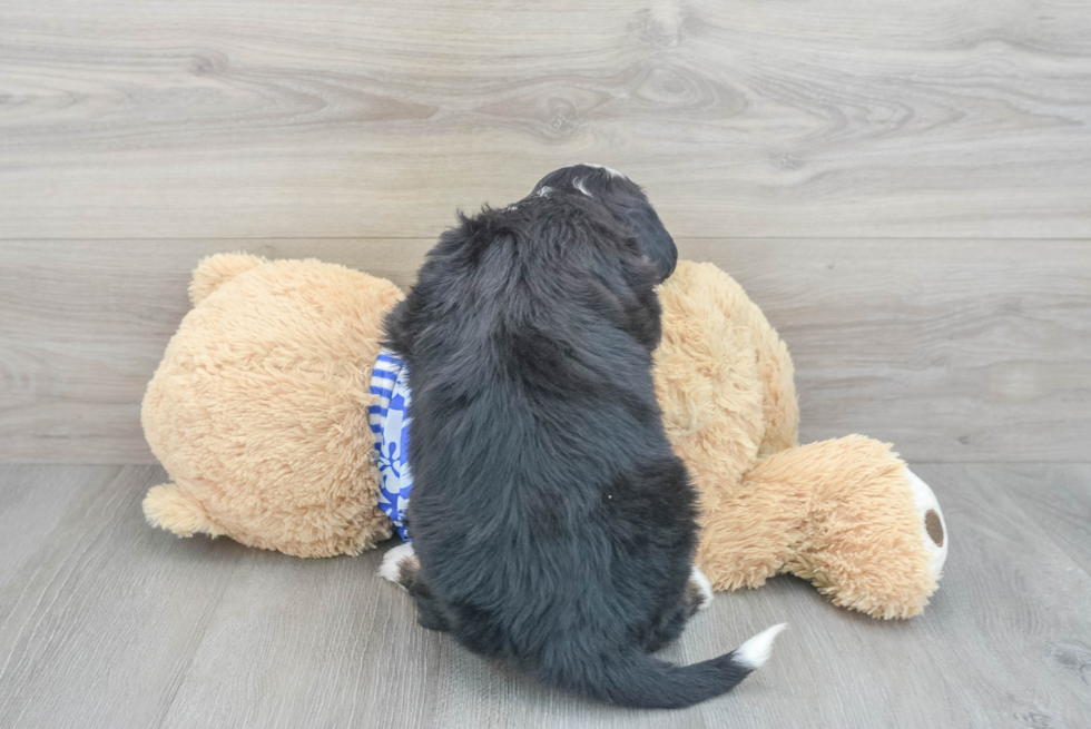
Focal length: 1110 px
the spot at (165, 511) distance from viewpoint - 85.2 cm
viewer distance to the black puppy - 68.2 cm
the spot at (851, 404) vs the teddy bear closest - The teddy bear
